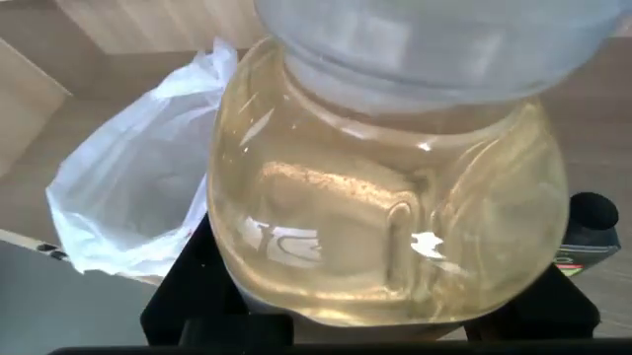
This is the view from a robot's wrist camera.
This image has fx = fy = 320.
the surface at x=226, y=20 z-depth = 55.4cm
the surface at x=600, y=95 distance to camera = 41.5cm
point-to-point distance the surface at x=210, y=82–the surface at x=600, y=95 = 53.7cm
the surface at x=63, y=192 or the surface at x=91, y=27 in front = the surface at x=63, y=192
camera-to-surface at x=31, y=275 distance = 133.5cm
